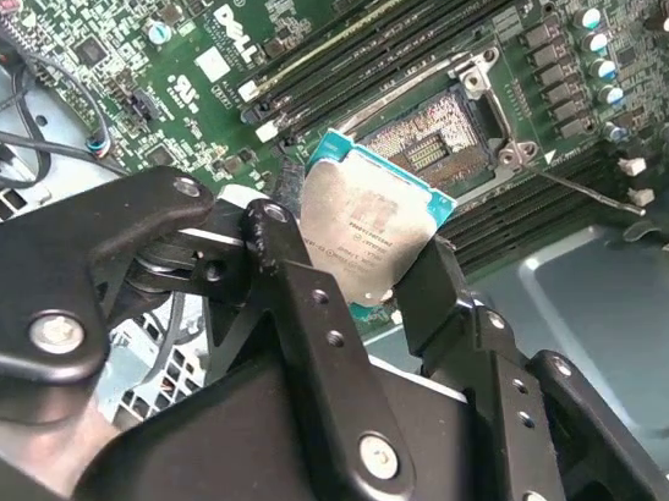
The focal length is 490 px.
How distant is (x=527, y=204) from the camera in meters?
0.276

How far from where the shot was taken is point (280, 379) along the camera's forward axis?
0.246 feet

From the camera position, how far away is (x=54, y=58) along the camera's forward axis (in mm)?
229

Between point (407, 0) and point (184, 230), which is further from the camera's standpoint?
point (407, 0)

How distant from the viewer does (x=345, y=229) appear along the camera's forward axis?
0.143 meters

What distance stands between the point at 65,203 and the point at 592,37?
0.785 ft

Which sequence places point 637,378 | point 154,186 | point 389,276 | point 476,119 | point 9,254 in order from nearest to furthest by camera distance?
1. point 9,254
2. point 154,186
3. point 389,276
4. point 637,378
5. point 476,119

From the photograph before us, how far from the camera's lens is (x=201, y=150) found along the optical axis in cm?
25.5

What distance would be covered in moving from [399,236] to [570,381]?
0.060 metres

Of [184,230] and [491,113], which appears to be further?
[491,113]

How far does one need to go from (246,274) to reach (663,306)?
21.2cm

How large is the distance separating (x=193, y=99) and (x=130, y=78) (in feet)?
0.104

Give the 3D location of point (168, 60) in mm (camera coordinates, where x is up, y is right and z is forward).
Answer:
(92, -81, 231)

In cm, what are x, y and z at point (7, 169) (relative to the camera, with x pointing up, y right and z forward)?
(4.6, -18.5, 26.9)

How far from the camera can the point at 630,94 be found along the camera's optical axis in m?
0.247

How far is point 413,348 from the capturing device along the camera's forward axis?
0.131 metres

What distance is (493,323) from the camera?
0.120 m
